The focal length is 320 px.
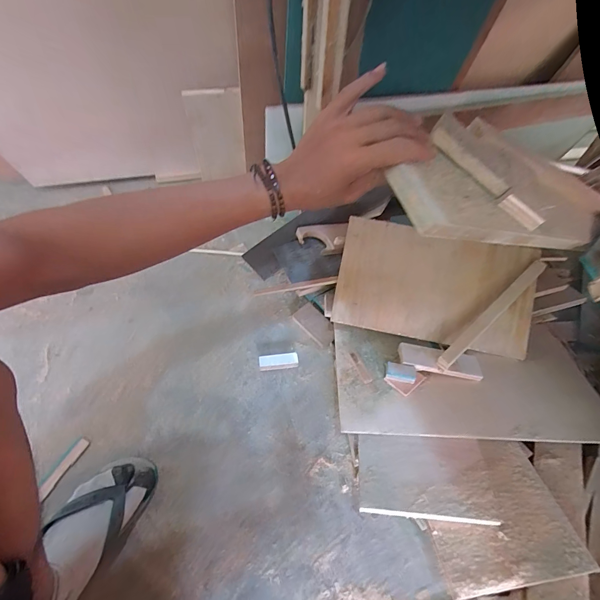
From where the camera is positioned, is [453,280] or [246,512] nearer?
[246,512]

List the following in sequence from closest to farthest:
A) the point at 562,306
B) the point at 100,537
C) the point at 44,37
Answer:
the point at 100,537
the point at 44,37
the point at 562,306

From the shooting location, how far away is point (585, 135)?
107.4 centimetres

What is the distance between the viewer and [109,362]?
0.704m

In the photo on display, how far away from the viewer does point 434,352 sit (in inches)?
24.22

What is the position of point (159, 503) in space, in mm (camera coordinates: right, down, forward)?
(-235, 339, 534)

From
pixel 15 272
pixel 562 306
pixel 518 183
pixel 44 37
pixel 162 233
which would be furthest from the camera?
pixel 562 306

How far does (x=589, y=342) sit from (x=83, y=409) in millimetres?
1116

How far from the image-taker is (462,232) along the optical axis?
0.293 metres

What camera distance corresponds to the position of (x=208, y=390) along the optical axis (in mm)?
653

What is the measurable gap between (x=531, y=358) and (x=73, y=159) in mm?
1384

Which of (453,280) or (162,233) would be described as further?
(453,280)

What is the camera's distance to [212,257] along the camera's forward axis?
92.1 cm

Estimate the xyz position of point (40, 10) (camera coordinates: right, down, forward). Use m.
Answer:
(-0.441, -0.492, 0.544)

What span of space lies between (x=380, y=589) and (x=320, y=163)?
587mm

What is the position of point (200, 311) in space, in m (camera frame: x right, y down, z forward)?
(-0.238, 0.027, 0.765)

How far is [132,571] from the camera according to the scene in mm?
477

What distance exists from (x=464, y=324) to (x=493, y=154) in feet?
1.026

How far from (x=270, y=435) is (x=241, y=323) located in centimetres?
27.1

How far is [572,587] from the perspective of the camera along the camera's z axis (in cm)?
40.7

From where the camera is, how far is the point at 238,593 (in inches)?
18.28

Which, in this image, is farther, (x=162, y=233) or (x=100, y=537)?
(x=100, y=537)

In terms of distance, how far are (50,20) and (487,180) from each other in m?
0.767
